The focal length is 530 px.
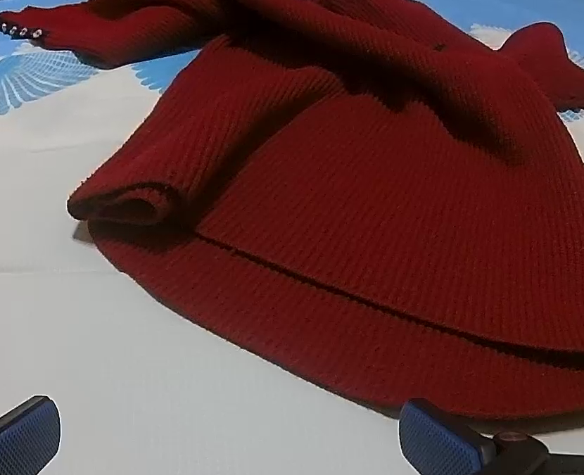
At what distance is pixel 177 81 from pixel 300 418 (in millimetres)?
343

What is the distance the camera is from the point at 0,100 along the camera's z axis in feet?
1.466

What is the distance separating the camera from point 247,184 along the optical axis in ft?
1.168

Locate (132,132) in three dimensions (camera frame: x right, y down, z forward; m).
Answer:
(-0.129, -0.087, 0.412)

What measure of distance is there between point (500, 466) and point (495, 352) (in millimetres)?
197

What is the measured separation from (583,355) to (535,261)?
0.073 metres

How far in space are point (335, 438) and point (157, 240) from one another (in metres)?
0.161

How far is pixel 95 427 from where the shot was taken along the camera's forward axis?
21.8cm

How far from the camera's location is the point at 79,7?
2.045 feet

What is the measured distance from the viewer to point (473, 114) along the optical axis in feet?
1.351

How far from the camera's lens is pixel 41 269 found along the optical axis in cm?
28.9

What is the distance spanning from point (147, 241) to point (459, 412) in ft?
0.665

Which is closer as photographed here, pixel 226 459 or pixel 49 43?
pixel 226 459

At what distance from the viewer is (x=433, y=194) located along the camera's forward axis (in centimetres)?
36.1

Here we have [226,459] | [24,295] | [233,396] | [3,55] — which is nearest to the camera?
[226,459]

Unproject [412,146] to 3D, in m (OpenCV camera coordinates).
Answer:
(0.097, -0.073, 0.408)

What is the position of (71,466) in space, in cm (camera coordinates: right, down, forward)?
(-9.6, 10.0, 20.1)

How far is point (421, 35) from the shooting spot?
21.22 inches

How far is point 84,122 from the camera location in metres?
0.420

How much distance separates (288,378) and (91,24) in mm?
515

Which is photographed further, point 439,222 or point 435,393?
point 439,222

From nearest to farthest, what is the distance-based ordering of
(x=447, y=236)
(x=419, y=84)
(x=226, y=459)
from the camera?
(x=226, y=459) < (x=447, y=236) < (x=419, y=84)

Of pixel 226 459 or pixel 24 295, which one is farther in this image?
pixel 24 295
